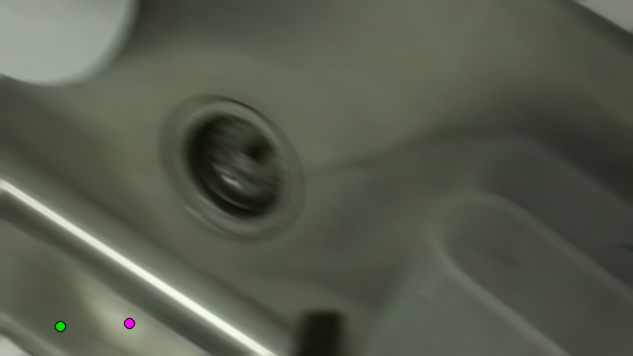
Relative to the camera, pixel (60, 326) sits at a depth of 72.5 cm.
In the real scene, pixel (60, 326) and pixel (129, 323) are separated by 5.5 cm, point to point.
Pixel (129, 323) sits 73.4 cm from the camera.
